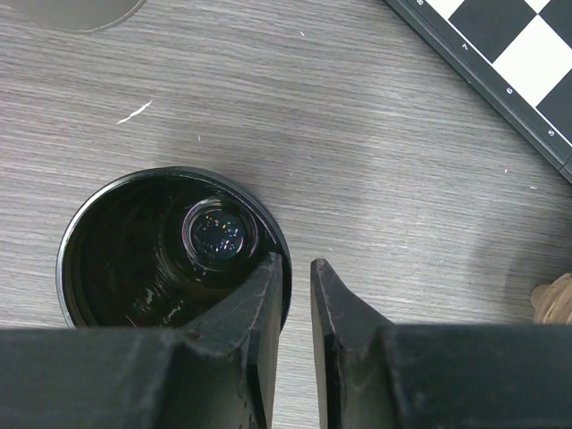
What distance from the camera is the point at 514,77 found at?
0.21 meters

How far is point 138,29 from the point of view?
234 millimetres

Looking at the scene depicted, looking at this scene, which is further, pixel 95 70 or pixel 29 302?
pixel 29 302

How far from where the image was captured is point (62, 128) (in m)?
0.24

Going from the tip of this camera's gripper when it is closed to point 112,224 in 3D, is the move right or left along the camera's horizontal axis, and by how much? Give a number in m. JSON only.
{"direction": "left", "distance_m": 0.079}

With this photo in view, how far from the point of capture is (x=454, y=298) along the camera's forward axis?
255 mm

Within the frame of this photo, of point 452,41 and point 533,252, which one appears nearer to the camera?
point 452,41

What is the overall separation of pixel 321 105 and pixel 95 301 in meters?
0.16

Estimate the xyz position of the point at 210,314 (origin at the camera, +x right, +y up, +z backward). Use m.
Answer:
(-0.017, -0.023, -0.090)

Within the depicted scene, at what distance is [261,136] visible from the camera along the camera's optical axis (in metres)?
0.24

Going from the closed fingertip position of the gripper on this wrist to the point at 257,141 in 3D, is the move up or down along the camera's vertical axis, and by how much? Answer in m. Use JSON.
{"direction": "up", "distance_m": 0.065}

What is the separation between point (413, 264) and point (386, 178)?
0.06 meters

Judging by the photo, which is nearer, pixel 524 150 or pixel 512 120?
pixel 512 120

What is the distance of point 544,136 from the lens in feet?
0.71

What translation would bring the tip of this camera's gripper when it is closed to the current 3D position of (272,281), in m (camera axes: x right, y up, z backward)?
(-0.008, 0.000, 0.035)

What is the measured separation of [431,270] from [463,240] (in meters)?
0.03

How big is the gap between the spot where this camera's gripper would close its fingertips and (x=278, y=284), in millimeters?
19

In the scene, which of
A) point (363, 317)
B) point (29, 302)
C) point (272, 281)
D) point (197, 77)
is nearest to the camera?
point (363, 317)

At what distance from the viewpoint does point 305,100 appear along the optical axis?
0.24m

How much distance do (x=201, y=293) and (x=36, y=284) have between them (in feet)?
0.41

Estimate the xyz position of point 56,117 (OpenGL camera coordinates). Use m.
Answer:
(-0.141, 0.060, -0.244)

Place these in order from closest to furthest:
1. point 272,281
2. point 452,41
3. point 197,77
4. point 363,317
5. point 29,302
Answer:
point 363,317 → point 272,281 → point 452,41 → point 197,77 → point 29,302

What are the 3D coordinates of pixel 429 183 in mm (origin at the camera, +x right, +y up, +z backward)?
(92, 20, -244)

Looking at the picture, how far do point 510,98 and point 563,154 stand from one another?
0.152 feet

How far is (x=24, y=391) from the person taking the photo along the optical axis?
0.03 meters

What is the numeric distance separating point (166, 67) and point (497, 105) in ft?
0.64

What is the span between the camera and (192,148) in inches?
9.63
